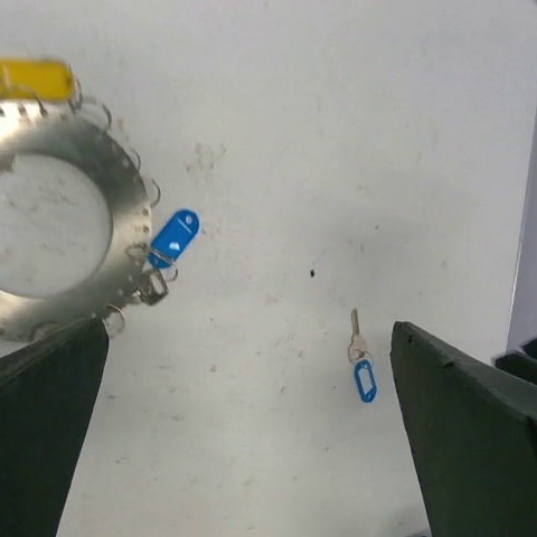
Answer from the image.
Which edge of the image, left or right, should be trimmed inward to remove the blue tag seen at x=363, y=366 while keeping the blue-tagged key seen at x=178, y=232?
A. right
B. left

A. right

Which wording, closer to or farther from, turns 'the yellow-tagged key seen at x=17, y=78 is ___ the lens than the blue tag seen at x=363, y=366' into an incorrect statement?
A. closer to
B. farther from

B. farther from

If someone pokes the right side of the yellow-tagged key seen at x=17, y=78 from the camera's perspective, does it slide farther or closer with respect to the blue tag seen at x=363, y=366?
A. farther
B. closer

A. farther

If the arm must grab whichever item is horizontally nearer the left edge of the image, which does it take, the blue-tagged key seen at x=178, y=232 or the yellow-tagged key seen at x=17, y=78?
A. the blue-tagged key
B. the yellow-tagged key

B. the yellow-tagged key

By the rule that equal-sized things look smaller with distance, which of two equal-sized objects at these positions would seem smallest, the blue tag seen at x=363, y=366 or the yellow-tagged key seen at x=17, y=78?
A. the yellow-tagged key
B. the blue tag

B. the blue tag

